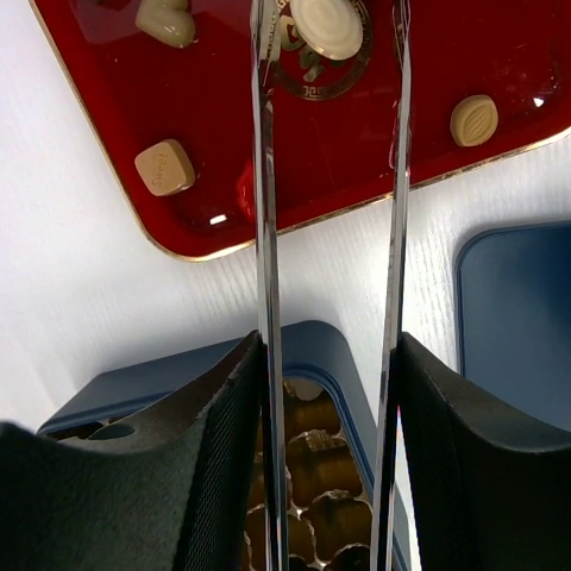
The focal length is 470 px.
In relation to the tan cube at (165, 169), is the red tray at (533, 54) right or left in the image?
right
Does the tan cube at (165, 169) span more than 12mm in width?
Yes.
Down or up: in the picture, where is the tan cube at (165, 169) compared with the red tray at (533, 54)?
down
